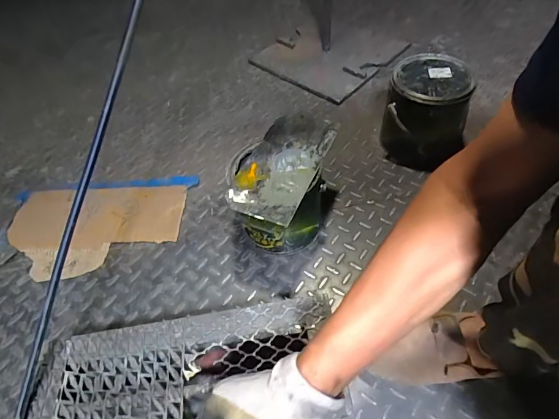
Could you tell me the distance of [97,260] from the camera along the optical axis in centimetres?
68.7

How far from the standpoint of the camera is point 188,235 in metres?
0.709

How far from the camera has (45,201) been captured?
795mm

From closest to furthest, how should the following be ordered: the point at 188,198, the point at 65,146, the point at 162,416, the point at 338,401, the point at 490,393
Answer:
the point at 338,401 → the point at 162,416 → the point at 490,393 → the point at 188,198 → the point at 65,146

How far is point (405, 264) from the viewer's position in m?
0.301

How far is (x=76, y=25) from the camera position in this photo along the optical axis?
1151 millimetres

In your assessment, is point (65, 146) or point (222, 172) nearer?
point (222, 172)

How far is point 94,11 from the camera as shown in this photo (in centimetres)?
107.8

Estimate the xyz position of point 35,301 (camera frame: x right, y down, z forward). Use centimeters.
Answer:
(-45.1, 17.0, 64.6)

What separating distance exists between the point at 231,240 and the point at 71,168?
46.4 cm

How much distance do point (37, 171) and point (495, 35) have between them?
132.9 cm

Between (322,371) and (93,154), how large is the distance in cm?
37.5

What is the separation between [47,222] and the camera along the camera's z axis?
77.4 cm

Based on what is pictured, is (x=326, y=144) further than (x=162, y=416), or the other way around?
(x=326, y=144)

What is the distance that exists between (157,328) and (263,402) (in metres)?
0.249

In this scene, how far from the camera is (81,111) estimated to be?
40.90 inches

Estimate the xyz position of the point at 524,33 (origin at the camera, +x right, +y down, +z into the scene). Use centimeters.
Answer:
(72.1, -51.7, 103.0)

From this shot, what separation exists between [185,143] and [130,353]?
54.2cm

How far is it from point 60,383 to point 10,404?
170 millimetres

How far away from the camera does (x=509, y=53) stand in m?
0.980

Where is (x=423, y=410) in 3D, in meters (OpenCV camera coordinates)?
(0.203, 0.284, 0.493)

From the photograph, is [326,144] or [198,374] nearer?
[198,374]

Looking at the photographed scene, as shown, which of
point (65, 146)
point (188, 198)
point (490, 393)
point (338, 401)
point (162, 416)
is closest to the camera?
point (338, 401)
